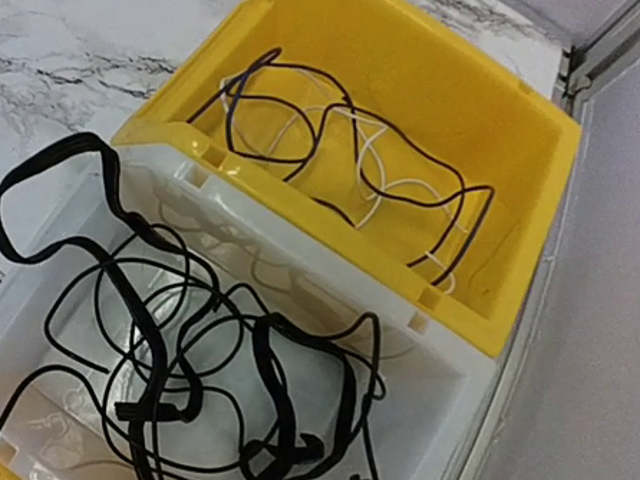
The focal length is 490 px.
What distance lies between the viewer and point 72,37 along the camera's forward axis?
249mm

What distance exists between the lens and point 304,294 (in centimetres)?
17.7

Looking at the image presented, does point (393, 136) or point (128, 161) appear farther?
point (393, 136)

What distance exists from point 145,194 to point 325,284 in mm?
75

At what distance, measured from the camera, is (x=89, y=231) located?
0.615ft

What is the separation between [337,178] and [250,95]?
63 mm

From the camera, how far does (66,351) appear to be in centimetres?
20.2

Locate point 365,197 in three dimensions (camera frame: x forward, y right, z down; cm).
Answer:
(25.4, 2.3, -2.2)

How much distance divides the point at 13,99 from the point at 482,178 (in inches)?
10.12

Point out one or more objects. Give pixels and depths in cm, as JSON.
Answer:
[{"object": "white bin", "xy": [448, 397], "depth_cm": 16.2}]

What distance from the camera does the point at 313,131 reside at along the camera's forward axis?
0.251 metres

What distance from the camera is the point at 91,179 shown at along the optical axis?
0.632 feet

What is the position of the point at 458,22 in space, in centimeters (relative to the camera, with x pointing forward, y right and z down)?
(31.4, 9.9, -15.0)

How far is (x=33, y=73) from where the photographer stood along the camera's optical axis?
0.238 metres

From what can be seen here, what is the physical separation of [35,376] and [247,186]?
13.6 centimetres

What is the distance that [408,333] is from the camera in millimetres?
162

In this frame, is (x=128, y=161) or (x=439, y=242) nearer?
(x=128, y=161)
